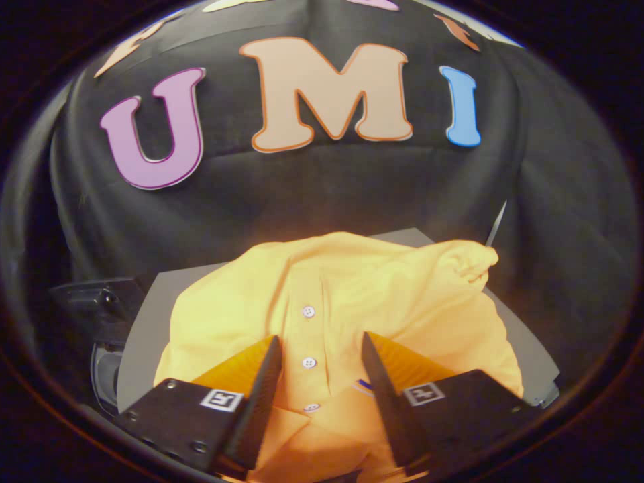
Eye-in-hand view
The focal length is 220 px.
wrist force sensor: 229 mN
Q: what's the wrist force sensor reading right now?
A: The wrist force sensor reads 229 mN.
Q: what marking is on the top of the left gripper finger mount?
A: A black and white square fiducial-style tag
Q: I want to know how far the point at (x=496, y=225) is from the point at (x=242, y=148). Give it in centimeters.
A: 98.1 cm
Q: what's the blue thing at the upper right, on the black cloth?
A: It's a blue cutout of the letter I.
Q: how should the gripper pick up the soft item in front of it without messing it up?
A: Grip a thick fold gently and lift slowly so the fabric doesn't bunch up or pull on its fastenings.
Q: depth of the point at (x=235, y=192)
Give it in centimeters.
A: 42.0 cm
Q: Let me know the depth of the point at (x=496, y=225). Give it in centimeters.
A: 73.2 cm
